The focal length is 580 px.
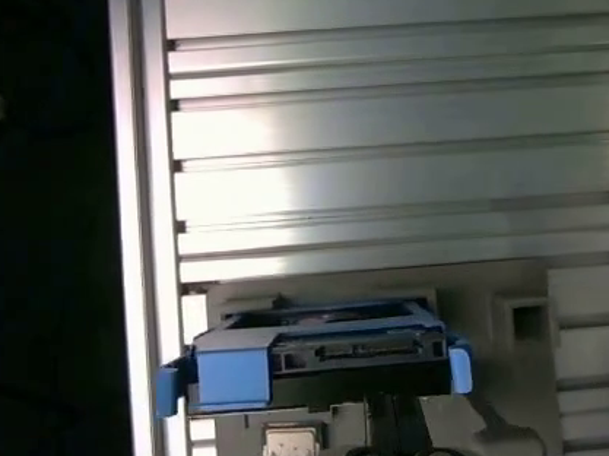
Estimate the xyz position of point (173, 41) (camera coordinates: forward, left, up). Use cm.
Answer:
(38.5, 8.7, 12.4)

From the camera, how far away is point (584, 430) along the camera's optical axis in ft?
1.193

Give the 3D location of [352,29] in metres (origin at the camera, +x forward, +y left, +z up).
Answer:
(0.375, -0.032, 0.131)

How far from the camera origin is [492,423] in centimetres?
24.8

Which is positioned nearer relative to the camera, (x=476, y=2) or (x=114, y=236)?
(x=476, y=2)

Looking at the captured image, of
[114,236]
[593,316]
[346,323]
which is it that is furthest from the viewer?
[114,236]

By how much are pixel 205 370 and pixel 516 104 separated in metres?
0.265

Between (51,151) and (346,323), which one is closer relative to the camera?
(346,323)

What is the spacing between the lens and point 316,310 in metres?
0.337

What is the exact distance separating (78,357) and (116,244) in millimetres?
244

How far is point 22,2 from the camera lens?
124.9 centimetres

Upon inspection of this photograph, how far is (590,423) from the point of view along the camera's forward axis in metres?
0.363

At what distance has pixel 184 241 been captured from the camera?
1.253ft

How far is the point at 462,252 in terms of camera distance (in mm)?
370

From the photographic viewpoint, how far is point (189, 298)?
381mm

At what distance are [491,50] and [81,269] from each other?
1072 millimetres

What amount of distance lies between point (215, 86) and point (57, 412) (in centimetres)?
108.7
